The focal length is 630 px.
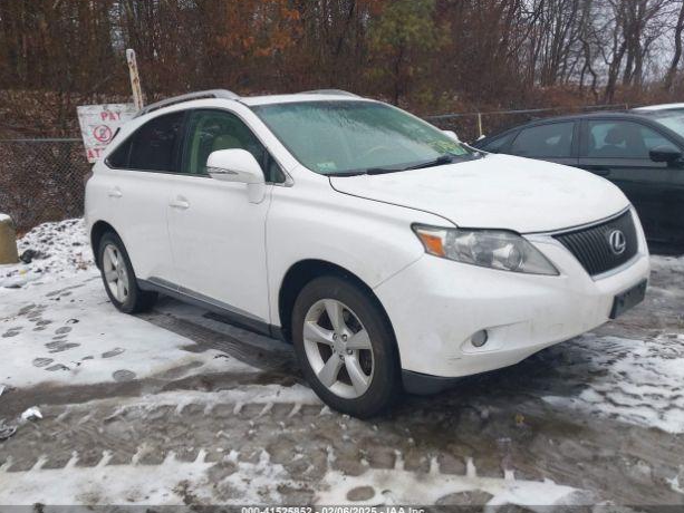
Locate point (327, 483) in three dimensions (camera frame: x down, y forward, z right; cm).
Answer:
(103, 284, -7)

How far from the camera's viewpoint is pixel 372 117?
4.35 m

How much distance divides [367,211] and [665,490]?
1790 millimetres

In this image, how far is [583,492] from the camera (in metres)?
2.66

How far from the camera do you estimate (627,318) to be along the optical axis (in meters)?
4.62

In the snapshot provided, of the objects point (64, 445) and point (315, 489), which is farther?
point (64, 445)

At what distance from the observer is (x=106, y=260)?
551 cm

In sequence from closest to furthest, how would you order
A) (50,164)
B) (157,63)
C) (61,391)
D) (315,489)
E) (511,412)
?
(315,489)
(511,412)
(61,391)
(50,164)
(157,63)

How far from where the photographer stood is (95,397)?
3862mm

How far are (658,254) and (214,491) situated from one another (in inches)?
197

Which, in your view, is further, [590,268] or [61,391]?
[61,391]

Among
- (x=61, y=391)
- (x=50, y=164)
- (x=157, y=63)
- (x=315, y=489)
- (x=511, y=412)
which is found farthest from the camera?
(x=157, y=63)

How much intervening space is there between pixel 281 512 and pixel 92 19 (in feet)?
32.4

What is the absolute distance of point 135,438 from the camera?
335cm

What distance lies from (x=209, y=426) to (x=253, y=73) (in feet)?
33.0

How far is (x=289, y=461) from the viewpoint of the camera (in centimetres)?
303

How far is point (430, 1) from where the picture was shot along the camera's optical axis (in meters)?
13.5

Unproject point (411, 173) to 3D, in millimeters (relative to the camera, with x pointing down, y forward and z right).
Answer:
(-476, 3573, 395)

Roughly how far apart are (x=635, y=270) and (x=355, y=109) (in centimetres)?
212

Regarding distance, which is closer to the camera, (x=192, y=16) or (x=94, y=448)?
(x=94, y=448)

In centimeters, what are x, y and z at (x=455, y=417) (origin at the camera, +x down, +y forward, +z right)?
(85, 331, 60)

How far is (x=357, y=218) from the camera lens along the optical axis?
10.3 feet

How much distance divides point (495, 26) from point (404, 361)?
16.7m
